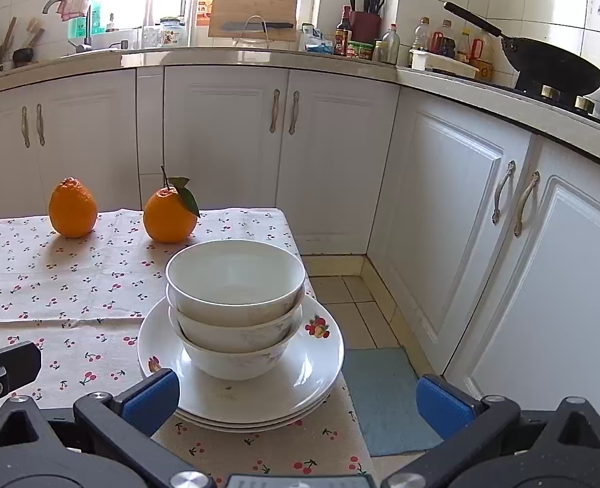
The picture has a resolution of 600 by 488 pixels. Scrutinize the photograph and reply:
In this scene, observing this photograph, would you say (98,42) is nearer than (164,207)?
No

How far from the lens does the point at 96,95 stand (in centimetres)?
96.7

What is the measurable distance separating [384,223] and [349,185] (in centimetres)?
18.8

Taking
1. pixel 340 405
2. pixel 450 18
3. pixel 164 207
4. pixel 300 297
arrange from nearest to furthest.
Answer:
pixel 300 297, pixel 340 405, pixel 164 207, pixel 450 18

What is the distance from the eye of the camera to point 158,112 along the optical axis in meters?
1.051

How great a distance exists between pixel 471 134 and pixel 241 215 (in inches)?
23.02

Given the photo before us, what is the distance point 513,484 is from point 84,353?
0.384 meters

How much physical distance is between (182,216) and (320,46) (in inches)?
47.68

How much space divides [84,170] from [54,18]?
84.8cm

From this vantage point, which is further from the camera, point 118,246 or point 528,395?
point 528,395

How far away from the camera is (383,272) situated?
1.333 m

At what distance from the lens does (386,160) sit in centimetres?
128.3

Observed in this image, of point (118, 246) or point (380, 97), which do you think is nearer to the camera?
point (118, 246)

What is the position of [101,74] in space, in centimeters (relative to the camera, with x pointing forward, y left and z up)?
(93.9, 60.4, 54.3)

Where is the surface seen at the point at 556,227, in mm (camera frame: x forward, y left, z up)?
(574, -480, 46)

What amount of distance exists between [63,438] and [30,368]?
84mm

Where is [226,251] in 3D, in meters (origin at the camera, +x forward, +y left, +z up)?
(0.320, 0.064, -0.006)

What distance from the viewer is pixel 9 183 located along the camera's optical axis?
100.5cm

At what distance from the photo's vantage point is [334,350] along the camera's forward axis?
0.320 meters

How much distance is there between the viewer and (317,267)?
1453mm

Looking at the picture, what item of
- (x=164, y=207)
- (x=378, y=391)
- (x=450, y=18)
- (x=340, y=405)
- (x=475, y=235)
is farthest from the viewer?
(x=450, y=18)

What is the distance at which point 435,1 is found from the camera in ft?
3.954

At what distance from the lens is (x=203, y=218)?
0.611m
